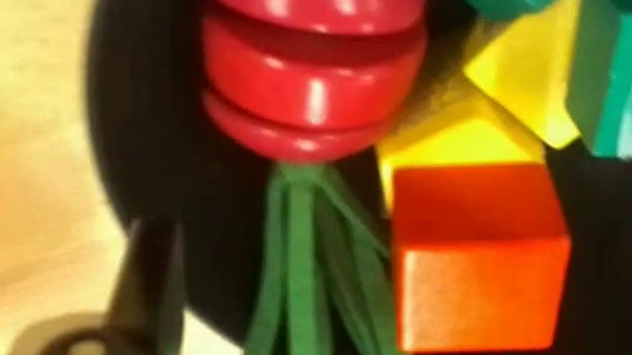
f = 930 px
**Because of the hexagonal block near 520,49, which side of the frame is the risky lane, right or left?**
right

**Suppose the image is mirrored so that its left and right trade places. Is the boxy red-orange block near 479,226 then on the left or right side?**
left

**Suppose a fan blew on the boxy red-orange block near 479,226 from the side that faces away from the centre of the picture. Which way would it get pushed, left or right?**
left

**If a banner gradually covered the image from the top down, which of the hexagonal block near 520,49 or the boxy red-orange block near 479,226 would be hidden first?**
the hexagonal block

